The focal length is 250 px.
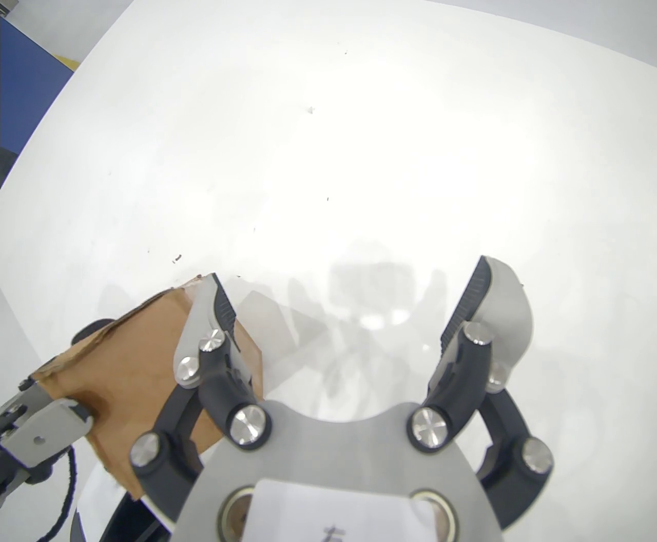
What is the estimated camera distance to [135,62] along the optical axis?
1.173 feet

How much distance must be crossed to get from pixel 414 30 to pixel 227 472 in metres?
0.37

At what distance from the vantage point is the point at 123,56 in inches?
14.64

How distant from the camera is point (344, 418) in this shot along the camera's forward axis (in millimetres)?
185

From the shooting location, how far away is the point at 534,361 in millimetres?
167

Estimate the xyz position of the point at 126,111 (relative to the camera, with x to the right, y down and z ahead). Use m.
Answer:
(-0.307, -0.214, 0.332)

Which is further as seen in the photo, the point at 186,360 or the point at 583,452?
the point at 583,452

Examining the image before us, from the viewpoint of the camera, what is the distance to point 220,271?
23.6cm

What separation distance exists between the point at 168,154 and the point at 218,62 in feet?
0.46

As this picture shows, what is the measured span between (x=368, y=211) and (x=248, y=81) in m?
0.23

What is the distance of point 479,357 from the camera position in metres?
0.07

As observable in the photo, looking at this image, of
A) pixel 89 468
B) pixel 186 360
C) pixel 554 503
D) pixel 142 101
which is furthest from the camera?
pixel 142 101

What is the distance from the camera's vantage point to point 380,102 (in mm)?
240

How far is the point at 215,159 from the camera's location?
0.27 metres

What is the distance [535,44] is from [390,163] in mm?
180

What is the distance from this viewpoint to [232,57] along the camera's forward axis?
0.30 m

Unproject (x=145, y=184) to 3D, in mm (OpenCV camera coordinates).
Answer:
(-234, -90, 287)

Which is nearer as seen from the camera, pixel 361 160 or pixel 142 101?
pixel 361 160

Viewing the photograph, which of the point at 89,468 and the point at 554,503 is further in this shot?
the point at 89,468

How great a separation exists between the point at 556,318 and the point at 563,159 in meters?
0.13

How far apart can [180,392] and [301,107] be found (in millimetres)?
276

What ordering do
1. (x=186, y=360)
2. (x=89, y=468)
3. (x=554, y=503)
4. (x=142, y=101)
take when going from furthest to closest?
(x=142, y=101)
(x=89, y=468)
(x=554, y=503)
(x=186, y=360)

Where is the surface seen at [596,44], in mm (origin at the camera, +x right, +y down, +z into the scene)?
(240, -200, 205)
